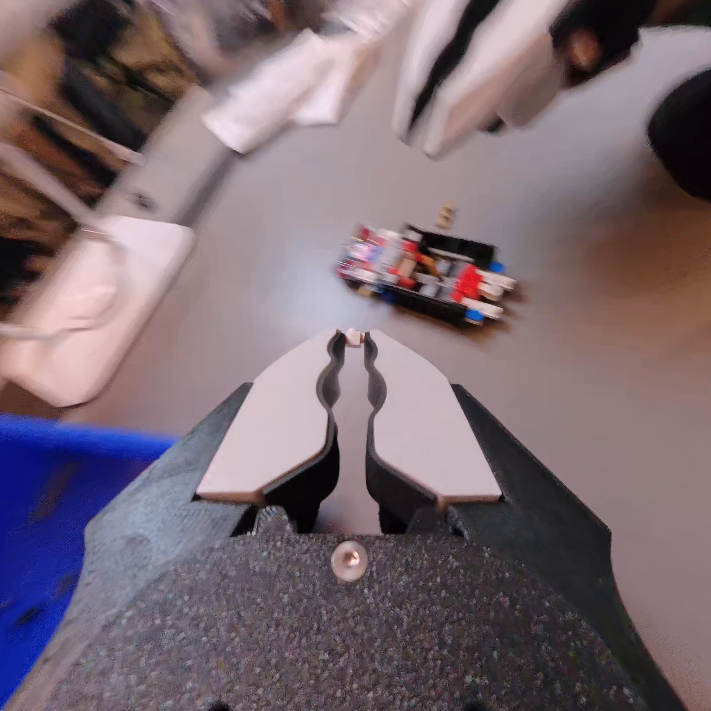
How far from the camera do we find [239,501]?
0.202 feet

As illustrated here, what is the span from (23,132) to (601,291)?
254.1 centimetres

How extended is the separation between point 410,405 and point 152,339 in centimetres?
31.1

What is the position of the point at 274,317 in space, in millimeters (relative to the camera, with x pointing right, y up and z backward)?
(-74, 34, -270)

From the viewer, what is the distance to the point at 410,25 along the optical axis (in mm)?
373

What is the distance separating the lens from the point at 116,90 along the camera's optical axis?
2095mm

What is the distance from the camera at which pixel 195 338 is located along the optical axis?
28.7cm

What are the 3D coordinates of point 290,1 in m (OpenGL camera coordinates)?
(-0.089, 0.490, -0.413)

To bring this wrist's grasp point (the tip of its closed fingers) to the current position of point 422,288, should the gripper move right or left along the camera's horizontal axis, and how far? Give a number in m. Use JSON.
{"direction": "right", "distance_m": 0.053}

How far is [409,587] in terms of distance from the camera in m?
0.046

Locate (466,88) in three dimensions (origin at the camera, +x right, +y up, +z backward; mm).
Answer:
(48, 115, -128)

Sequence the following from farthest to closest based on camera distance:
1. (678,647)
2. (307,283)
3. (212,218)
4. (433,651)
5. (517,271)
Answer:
(212,218) > (307,283) > (517,271) > (678,647) > (433,651)

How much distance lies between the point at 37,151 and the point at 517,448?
2652 mm

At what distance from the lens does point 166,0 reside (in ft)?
1.198

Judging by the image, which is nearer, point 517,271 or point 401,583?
point 401,583

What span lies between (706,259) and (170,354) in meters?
0.417

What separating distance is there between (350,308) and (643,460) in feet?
0.683

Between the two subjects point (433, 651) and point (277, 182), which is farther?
point (277, 182)

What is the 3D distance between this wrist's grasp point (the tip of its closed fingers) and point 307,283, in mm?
148

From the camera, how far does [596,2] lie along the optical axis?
0.354ft

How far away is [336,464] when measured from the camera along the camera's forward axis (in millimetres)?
83

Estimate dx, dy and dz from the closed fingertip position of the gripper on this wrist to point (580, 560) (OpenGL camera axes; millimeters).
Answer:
(41, -46, 90)

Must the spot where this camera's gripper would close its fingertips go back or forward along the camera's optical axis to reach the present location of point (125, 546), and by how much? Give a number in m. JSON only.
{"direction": "back", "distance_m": 0.090}

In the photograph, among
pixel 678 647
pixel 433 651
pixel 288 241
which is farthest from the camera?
pixel 288 241

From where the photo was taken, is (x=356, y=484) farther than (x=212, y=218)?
No

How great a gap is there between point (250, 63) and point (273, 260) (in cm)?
38.9

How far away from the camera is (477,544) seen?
0.052 metres
